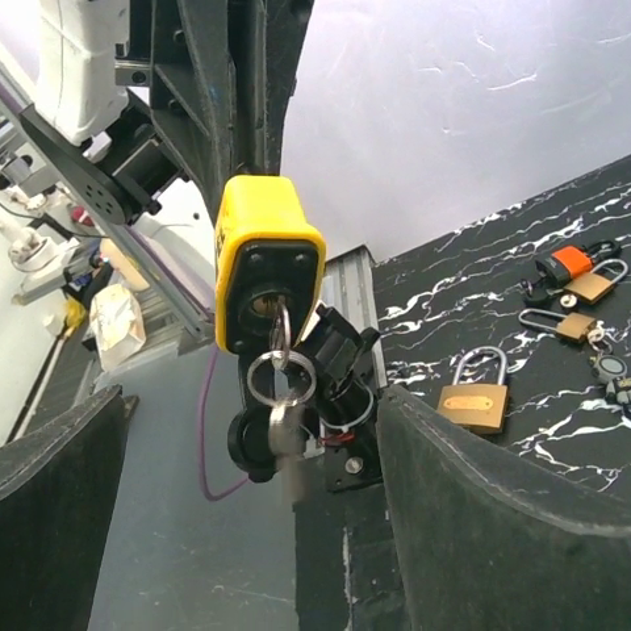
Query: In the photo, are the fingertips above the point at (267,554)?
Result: Yes
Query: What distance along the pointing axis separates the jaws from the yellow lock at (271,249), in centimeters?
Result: Roughly 3.2 centimeters
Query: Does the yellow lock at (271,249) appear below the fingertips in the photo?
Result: No
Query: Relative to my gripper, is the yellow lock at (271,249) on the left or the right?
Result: Right
